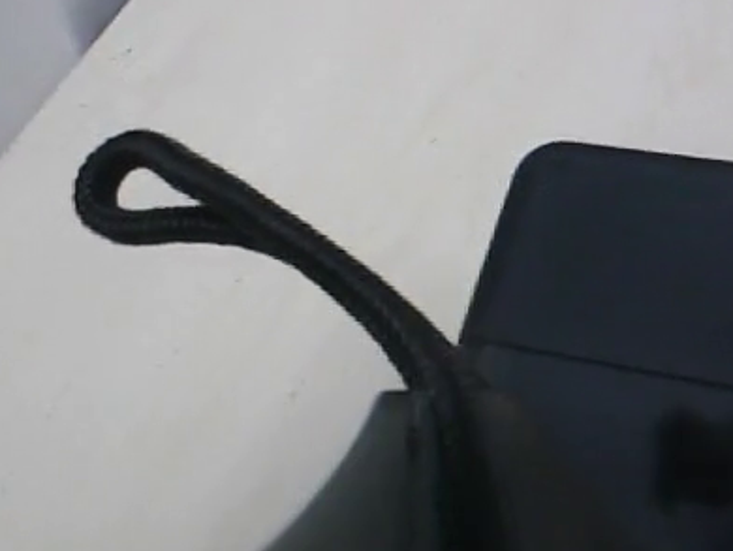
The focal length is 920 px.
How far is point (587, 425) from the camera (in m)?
0.187
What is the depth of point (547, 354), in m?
0.198
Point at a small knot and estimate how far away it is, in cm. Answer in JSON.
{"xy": [709, 469], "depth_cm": 17.7}
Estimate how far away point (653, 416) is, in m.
0.186
